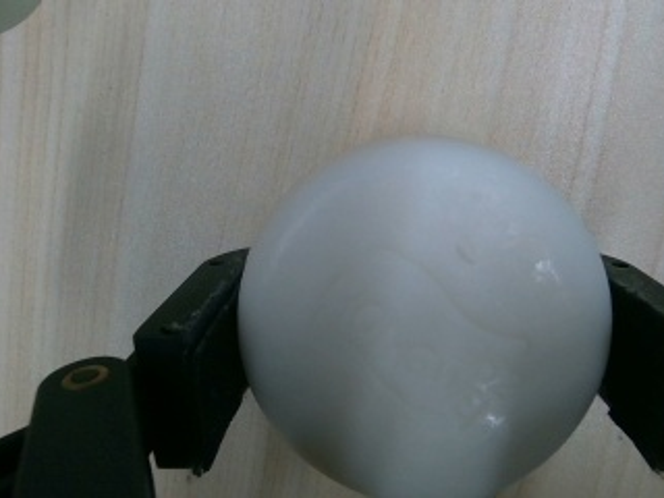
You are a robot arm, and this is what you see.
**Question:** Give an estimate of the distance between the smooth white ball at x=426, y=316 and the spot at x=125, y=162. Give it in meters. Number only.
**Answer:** 0.083

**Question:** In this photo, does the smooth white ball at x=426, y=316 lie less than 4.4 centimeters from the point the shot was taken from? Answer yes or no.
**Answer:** no

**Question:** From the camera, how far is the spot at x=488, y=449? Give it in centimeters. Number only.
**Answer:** 6.6

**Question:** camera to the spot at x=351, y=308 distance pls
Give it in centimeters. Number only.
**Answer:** 6.7

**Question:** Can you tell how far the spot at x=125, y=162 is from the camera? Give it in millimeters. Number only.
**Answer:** 111

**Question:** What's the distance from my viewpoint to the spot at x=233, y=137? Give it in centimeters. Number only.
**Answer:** 10.7

